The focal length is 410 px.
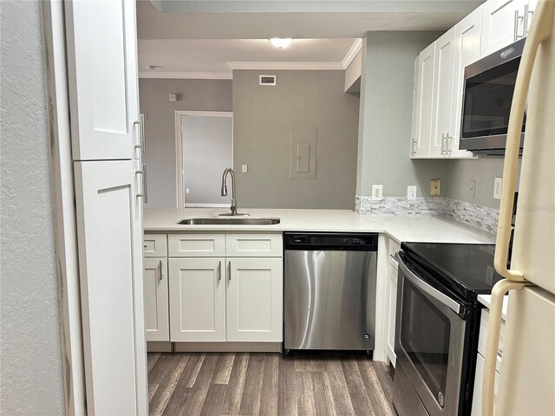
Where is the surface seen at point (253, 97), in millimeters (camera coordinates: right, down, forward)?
(-309, -1434, 5270)

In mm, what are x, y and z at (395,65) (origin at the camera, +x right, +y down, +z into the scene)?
(875, -1055, 3004)

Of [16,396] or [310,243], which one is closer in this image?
[16,396]

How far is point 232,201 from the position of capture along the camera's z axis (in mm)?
3158

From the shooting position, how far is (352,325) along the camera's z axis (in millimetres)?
2637

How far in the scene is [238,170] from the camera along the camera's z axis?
542 centimetres

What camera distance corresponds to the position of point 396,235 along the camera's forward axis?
2.32m

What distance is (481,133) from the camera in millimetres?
1808

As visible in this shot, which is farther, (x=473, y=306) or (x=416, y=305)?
(x=416, y=305)

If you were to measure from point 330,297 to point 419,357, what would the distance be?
35.2 inches

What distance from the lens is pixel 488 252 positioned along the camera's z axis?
1895 mm

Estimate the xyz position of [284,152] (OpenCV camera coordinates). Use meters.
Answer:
(0.10, -0.74, 5.38)

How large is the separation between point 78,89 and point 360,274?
6.67ft

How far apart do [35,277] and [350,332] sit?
2.15m

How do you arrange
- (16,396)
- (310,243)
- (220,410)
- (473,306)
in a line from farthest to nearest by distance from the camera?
(310,243), (220,410), (473,306), (16,396)

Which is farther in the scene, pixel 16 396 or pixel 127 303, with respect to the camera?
pixel 127 303

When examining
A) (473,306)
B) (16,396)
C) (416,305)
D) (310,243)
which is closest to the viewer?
(16,396)

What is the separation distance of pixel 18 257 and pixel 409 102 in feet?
9.29

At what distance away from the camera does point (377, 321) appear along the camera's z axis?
103 inches

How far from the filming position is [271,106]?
5.29 meters

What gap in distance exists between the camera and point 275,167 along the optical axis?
5.40 m

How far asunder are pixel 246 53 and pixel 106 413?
14.0 feet

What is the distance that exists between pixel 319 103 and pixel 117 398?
15.1 ft
